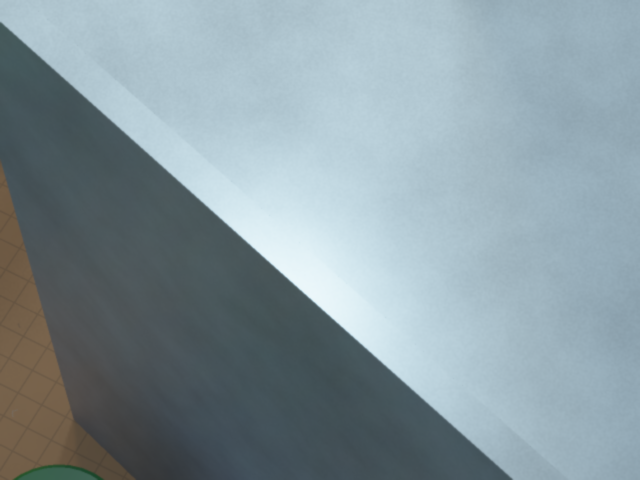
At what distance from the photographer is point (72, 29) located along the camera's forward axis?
64.5 cm

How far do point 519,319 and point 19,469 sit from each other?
1.395 ft

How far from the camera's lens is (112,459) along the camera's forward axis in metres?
0.97

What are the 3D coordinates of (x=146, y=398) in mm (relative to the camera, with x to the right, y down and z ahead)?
(-69, 63, 841)

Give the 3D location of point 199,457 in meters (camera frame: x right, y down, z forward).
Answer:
(-0.048, 0.087, 0.842)

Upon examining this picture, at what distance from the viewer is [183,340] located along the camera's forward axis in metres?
0.74

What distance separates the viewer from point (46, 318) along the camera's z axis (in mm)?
878

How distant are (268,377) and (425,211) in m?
0.10

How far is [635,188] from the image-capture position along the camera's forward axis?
24.39 inches

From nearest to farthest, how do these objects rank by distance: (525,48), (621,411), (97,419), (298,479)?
(621,411) < (525,48) < (298,479) < (97,419)

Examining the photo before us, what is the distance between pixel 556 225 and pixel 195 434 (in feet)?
0.82

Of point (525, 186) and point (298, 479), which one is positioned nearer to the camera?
point (525, 186)

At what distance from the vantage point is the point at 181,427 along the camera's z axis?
830 mm

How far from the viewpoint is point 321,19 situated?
64.6 cm

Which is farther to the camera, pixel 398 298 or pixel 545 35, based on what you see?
pixel 545 35

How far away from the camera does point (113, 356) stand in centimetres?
83.4

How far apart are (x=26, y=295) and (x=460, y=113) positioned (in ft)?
1.39

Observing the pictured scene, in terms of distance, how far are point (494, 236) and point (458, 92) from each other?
0.05 m

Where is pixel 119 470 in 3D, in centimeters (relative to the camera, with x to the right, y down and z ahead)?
(-9.2, 10.6, 96.9)

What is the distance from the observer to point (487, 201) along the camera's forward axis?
24.32 inches

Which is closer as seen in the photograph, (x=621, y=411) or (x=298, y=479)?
(x=621, y=411)

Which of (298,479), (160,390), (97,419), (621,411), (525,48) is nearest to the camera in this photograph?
(621,411)

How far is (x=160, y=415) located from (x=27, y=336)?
0.575 ft
